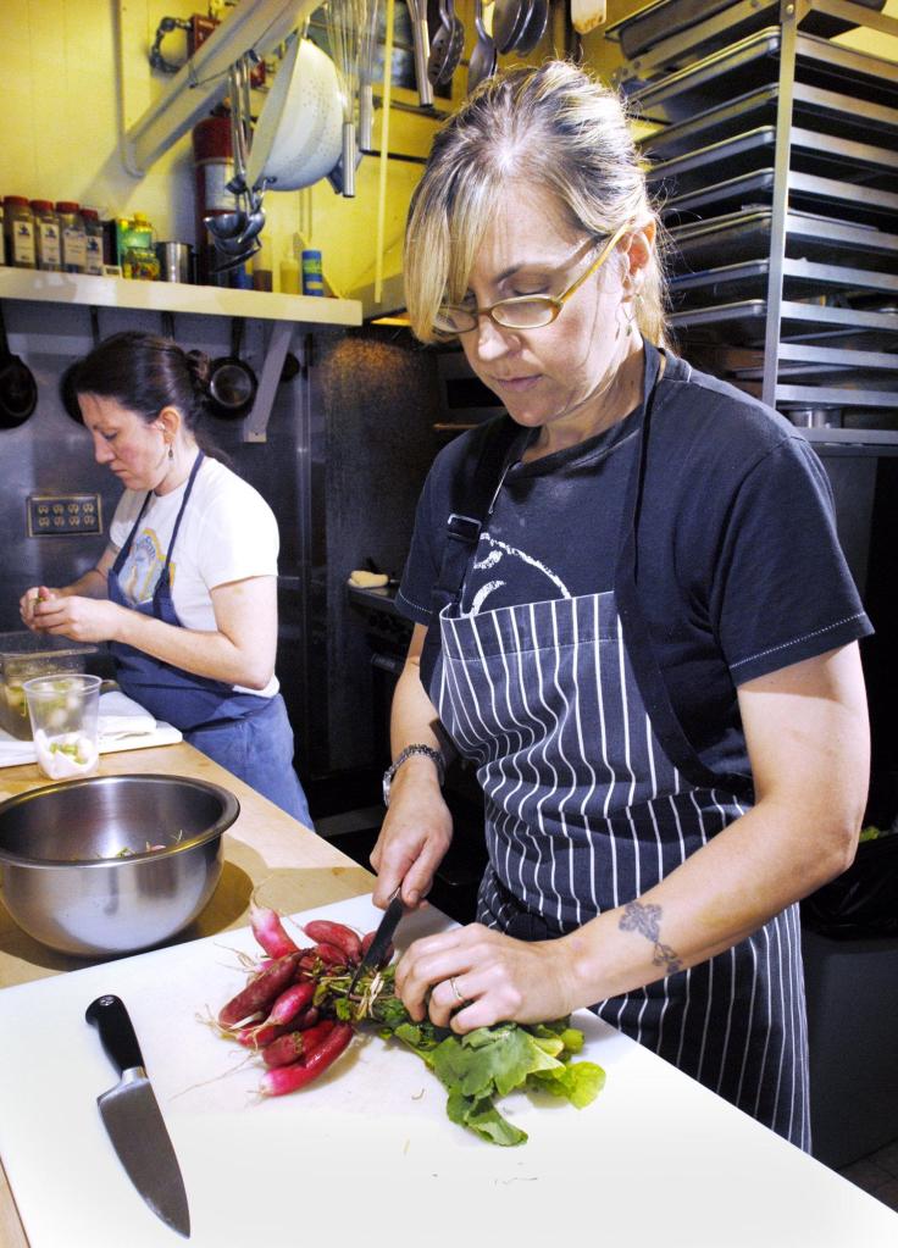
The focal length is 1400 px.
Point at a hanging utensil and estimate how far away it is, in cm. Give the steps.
Location: (240, 157)
Opposite edges: (229, 237), (243, 57)
Span in pixels = sqrt((243 - 229)^2 + (237 - 57)^2) = 181 px
Actual span ≈ 24.3 cm
Depth = focal length * actual span / span in pixels = 1400 * 24.3 / 181 = 188.0 cm
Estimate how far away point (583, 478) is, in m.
1.06
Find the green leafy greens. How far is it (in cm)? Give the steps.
Location: (476, 1054)
Opposite edges: (316, 994), (593, 1099)
Span in pixels = sqrt((593 - 316)^2 + (1099 - 994)^2) = 296 px
Actual span ≈ 18.4 cm
Depth = focal length * actual span / span in pixels = 1400 * 18.4 / 296 = 87.0 cm
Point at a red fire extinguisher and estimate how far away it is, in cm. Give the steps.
Location: (211, 184)
Opposite edges: (205, 283), (216, 111)
Span in pixels = sqrt((216 - 205)^2 + (283 - 111)^2) = 172 px
Actual span ≈ 30.2 cm
Depth = focal length * actual span / span in pixels = 1400 * 30.2 / 172 = 245.8 cm
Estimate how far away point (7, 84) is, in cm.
233.9
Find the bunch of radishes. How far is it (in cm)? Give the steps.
Location: (293, 999)
Opposite edges: (272, 1094), (310, 922)
Span in pixels = sqrt((310 - 272)^2 + (1094 - 922)^2) = 176 px
Actual span ≈ 11.7 cm
Depth = focal length * actual span / span in pixels = 1400 * 11.7 / 176 = 93.1 cm
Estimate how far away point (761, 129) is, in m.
1.65
